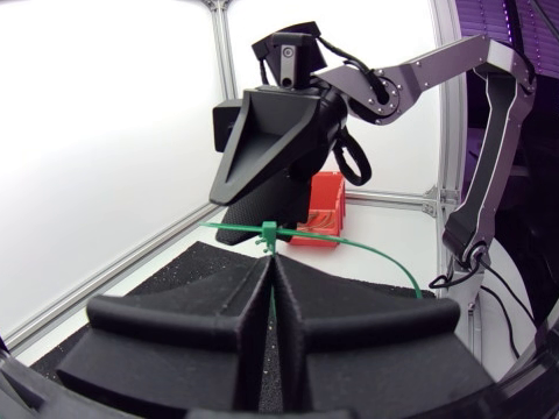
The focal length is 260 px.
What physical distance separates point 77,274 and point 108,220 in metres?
0.165

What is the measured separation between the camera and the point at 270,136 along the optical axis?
0.529ft

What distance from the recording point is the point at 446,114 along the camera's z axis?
1.833 feet

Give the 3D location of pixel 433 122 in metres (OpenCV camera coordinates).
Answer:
(0.432, -0.233, 0.617)

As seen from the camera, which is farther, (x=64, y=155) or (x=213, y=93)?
(x=213, y=93)

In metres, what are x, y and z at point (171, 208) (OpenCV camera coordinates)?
(-0.327, 0.002, 0.759)

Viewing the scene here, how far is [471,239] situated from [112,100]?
2.590 ft

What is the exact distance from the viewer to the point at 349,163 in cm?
79.5

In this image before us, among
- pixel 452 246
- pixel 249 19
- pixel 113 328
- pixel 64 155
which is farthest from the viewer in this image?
pixel 249 19

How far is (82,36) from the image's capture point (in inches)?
15.33

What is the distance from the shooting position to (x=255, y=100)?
0.159 m

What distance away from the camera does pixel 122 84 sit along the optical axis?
53.6 cm

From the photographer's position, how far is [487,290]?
343mm

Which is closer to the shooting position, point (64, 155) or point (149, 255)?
point (64, 155)

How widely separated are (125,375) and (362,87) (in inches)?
10.54

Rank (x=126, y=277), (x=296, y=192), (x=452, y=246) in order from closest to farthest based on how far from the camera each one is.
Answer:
(x=296, y=192) < (x=452, y=246) < (x=126, y=277)

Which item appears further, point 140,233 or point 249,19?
point 249,19

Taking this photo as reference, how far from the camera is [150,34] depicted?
1.842 ft

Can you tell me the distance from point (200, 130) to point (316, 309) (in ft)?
2.822

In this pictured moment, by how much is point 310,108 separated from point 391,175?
67.9 cm

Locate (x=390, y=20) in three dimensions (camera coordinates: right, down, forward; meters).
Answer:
(0.311, -0.508, 0.537)

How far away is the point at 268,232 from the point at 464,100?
692 millimetres

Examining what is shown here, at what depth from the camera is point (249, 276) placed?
0.253 feet
